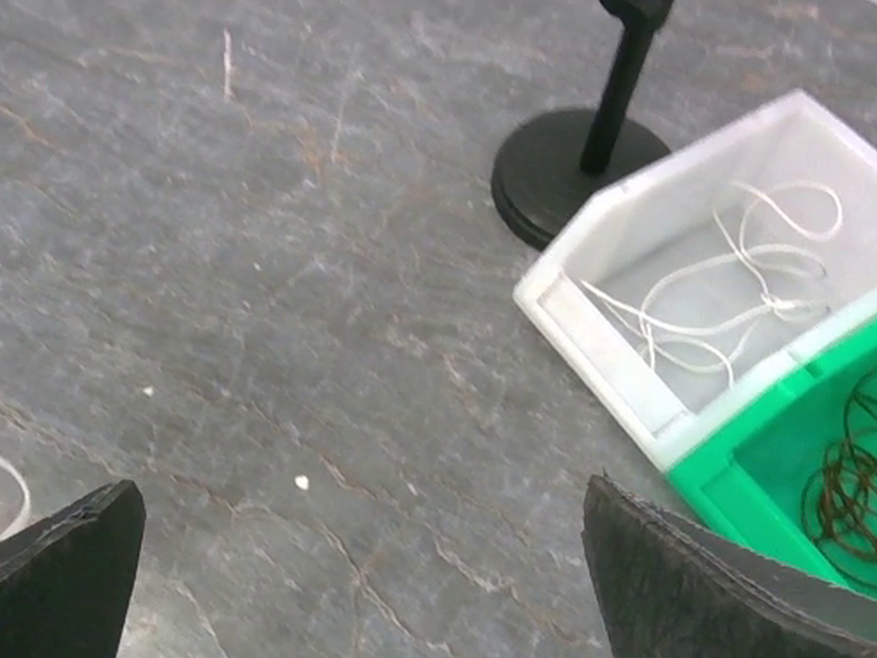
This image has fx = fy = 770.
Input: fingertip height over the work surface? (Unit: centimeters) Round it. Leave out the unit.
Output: 22
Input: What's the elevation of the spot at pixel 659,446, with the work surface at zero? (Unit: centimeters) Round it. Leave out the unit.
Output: 3
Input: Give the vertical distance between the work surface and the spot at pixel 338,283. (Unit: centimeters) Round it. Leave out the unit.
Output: 0
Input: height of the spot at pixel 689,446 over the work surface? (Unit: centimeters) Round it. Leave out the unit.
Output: 4
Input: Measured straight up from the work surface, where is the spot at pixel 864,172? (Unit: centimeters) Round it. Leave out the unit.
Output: 8
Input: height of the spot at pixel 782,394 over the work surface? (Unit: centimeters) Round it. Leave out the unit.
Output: 8
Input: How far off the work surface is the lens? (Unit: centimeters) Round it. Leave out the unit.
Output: 36
